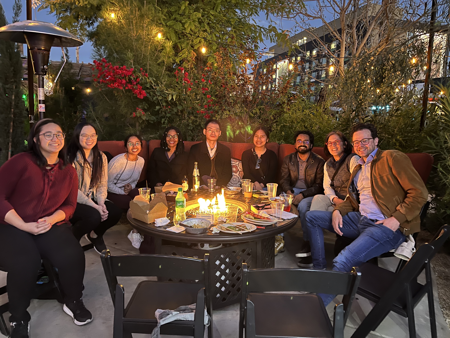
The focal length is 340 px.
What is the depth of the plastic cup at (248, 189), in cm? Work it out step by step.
Opposite edges: (247, 182), (247, 197)
Actual span ≈ 13.3 cm
Span in the image = 197 − 182 = 15 px
Distance = focal length × actual span ÷ span in the image = 340 × 13.3 ÷ 15 = 301.5 cm
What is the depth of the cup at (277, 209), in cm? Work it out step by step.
Opposite edges: (277, 202), (277, 218)
Actual span ≈ 11.4 cm
Span in the image = 218 − 202 = 16 px
Distance = focal length × actual span ÷ span in the image = 340 × 11.4 ÷ 16 = 242.2 cm
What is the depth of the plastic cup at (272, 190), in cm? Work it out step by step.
Opposite edges: (269, 183), (269, 198)
Actual span ≈ 13.8 cm
Span in the image = 198 − 183 = 15 px
Distance = focal length × actual span ÷ span in the image = 340 × 13.8 ÷ 15 = 312.8 cm
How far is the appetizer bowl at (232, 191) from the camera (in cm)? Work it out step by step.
Opposite edges: (223, 188), (241, 188)
Actual span ≈ 16.5 cm
Span in the image = 241 − 223 = 18 px
Distance = focal length × actual span ÷ span in the image = 340 × 16.5 ÷ 18 = 311.7 cm
